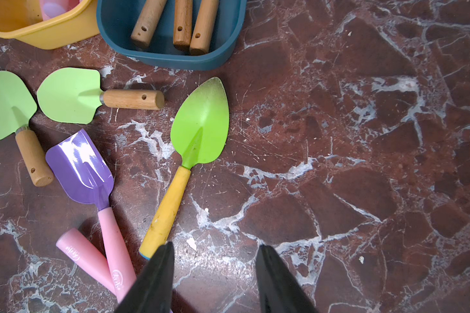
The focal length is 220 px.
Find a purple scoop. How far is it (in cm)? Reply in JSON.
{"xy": [82, 172], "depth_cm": 28.8}
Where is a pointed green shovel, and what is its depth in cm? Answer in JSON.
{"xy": [200, 126], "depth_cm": 28.4}
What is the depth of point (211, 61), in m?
0.242
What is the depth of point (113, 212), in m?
0.293
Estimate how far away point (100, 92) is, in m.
0.299
